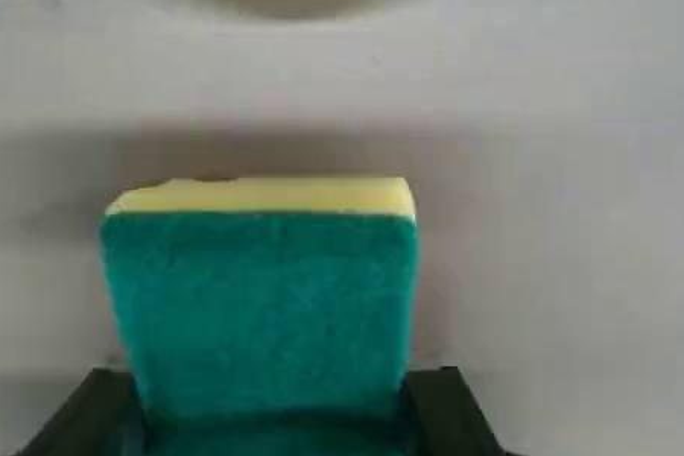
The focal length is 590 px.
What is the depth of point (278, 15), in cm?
14.4
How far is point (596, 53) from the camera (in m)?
0.147
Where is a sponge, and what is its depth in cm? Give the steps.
Position in the image: (262, 292)
Opposite edges: (133, 366), (403, 366)
Span in the image = 403 - 133 = 270 px
Real span ≈ 5.7 cm
Distance = focal length × real span / span in the image = 590 × 5.7 / 270 = 12.5 cm
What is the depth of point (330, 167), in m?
0.152
